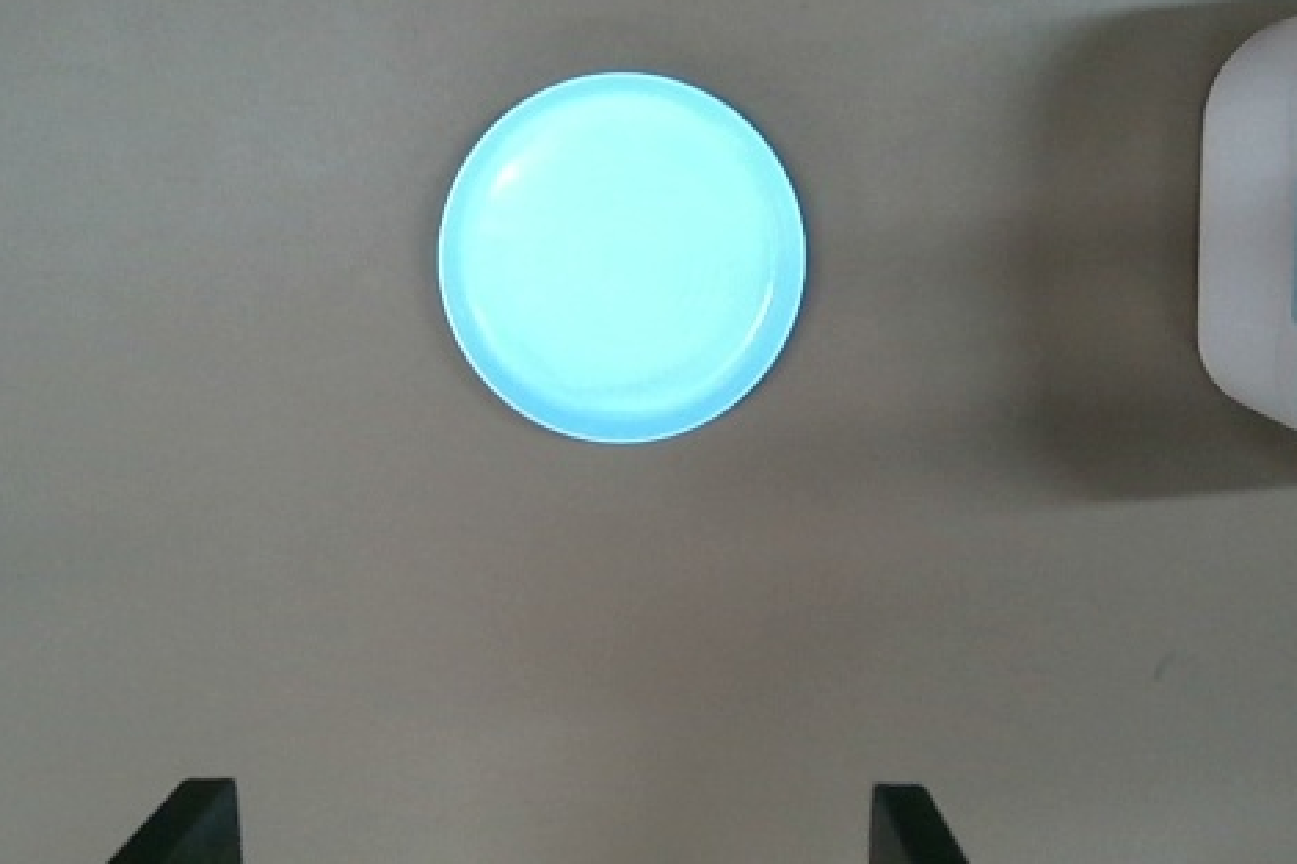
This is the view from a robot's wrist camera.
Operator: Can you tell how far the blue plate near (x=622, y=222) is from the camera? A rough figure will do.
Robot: 55 centimetres
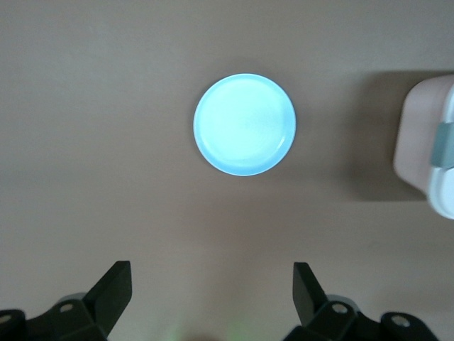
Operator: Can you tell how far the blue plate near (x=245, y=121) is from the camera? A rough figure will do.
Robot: 51 centimetres
